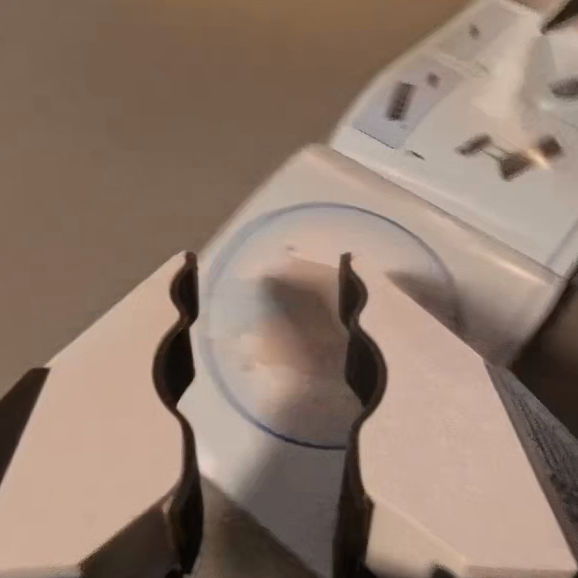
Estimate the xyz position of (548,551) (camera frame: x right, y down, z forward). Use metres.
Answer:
(0.032, 0.033, 0.064)

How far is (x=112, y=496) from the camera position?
6.9 cm

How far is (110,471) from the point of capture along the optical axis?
0.238 ft

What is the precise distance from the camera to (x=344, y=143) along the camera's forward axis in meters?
0.227

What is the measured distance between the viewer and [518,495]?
0.071 meters

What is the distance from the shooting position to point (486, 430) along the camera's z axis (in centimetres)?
8.2

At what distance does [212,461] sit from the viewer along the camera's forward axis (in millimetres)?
162

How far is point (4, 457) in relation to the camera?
74mm

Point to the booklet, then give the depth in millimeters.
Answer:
(430, 230), 205 millimeters

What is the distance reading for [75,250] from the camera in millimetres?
202

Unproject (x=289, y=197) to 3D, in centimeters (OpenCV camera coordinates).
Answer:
(0.0, -3.6, 21.3)

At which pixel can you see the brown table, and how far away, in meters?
(2, 121), 0.236 meters
